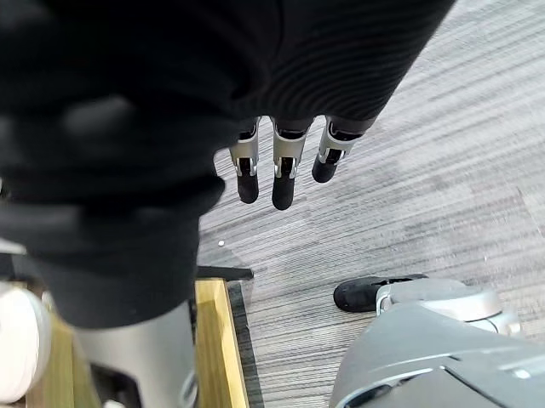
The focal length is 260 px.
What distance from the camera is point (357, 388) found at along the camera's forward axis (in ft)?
0.364

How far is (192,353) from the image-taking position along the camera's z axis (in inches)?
2.83

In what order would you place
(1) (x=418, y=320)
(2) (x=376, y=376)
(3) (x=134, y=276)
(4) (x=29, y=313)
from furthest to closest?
1. (4) (x=29, y=313)
2. (1) (x=418, y=320)
3. (2) (x=376, y=376)
4. (3) (x=134, y=276)

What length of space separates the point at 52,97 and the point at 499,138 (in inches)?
25.24

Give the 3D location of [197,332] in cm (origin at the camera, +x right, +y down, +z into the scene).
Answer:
(-13.6, 24.4, 52.5)

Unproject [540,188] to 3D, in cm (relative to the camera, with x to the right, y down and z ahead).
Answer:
(47.1, -4.3, 42.8)

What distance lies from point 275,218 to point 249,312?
0.234 meters

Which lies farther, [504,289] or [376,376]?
[504,289]

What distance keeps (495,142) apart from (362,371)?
21.69 inches

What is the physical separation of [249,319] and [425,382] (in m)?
0.552

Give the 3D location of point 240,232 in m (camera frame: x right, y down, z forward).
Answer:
(-0.062, 0.049, 0.660)

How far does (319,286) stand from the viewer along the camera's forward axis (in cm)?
55.4

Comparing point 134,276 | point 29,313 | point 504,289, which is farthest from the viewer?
point 504,289

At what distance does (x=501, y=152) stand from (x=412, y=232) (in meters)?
0.208

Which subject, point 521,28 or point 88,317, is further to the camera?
point 521,28

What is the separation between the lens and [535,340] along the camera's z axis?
396 millimetres

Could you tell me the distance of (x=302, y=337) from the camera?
1.807 feet

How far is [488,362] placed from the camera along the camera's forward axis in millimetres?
100

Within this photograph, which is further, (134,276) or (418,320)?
(418,320)

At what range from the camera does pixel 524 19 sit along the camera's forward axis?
476 mm

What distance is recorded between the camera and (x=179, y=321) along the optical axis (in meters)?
0.063

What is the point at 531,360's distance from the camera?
0.317 feet

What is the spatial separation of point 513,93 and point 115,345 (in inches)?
27.20
